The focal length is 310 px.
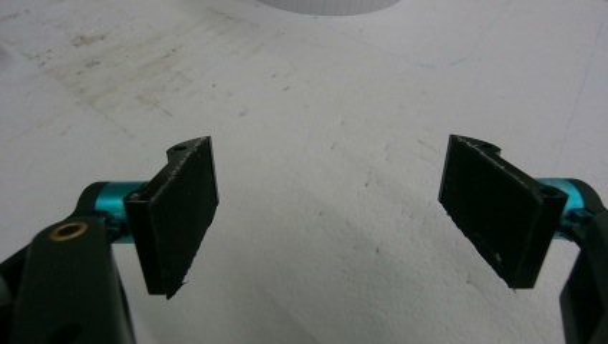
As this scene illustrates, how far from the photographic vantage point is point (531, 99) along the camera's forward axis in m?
0.19

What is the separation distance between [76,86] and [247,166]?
0.12 meters

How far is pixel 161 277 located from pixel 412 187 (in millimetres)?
114

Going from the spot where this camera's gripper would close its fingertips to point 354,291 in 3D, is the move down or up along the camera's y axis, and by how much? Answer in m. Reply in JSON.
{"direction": "down", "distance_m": 0.037}

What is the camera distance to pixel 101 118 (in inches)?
6.68

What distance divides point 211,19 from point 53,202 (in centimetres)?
16.7

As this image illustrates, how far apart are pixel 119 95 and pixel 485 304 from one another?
0.689 feet

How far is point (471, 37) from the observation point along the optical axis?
0.752ft

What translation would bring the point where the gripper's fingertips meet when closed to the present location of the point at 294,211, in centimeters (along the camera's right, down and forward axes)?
(-1.3, 0.9, 2.5)

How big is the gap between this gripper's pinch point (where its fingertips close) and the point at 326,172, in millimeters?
40

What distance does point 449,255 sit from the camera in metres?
0.13

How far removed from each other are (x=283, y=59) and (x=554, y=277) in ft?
0.60

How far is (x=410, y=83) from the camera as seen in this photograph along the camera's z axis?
19.4 cm

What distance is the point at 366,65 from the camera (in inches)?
8.03

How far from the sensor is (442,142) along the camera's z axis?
0.17 m

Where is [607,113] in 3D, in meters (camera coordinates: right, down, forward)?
(0.180, -0.035, 0.183)

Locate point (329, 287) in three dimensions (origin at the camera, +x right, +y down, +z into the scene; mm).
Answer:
(10, 44, 118)

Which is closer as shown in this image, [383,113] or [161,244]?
[161,244]

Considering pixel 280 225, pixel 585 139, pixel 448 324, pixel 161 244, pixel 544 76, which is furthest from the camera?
pixel 544 76

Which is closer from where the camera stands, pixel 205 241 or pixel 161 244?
pixel 161 244

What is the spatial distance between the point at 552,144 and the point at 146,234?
7.79 inches

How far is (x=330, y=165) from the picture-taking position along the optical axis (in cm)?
15.3

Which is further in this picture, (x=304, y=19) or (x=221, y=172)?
(x=304, y=19)

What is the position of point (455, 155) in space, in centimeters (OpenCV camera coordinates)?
(5.0, -0.6, 10.2)

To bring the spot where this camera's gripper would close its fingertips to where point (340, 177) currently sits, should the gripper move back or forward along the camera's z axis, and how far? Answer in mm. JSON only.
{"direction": "forward", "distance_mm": 37}

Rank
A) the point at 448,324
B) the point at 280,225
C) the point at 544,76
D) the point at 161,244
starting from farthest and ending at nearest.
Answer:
the point at 544,76 > the point at 280,225 > the point at 448,324 > the point at 161,244

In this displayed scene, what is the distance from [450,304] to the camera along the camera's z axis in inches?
4.54
